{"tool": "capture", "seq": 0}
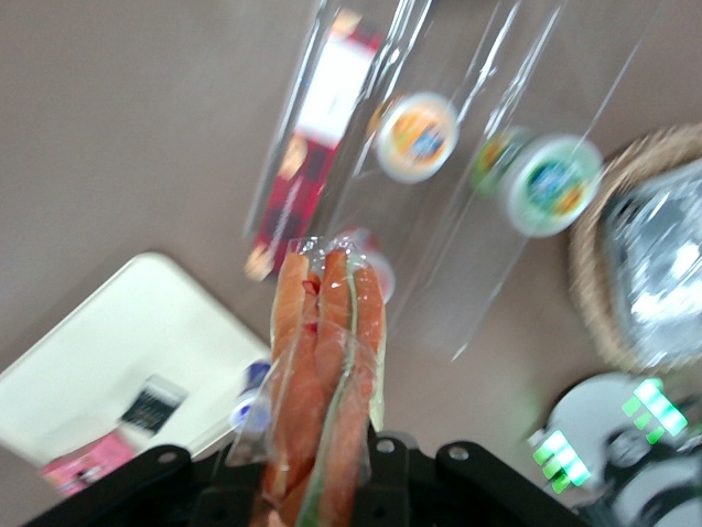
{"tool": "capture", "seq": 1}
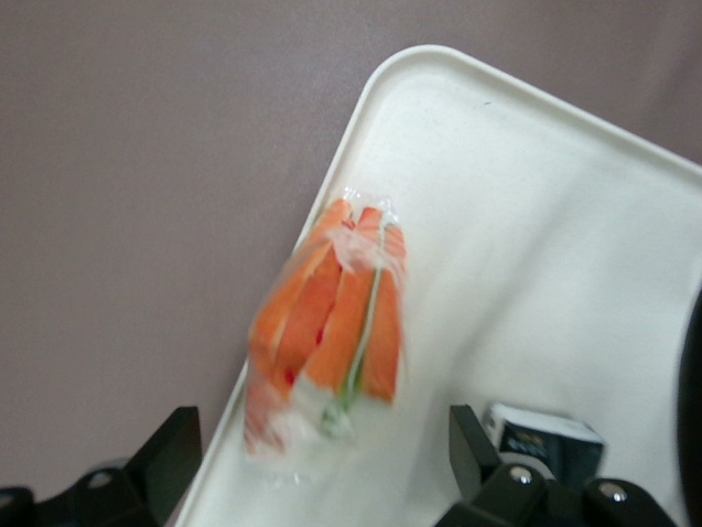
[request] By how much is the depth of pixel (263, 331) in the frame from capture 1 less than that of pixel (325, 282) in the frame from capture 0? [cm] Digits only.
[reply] 2.7
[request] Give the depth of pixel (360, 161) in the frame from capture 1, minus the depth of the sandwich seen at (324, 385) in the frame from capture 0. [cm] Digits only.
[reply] 8.9
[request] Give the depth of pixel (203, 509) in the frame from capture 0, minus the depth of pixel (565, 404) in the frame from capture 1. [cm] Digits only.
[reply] -15.1
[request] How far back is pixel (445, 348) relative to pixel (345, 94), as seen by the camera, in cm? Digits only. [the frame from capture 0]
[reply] 24.3
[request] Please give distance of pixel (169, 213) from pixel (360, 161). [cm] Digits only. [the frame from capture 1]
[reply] 10.5
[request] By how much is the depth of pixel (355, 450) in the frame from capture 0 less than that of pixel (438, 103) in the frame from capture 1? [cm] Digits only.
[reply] 10.7
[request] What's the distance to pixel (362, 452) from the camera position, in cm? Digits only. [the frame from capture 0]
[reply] 10.6
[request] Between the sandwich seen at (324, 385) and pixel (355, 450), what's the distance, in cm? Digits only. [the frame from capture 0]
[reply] 2.6
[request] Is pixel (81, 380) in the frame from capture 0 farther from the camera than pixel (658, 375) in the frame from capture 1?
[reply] Yes
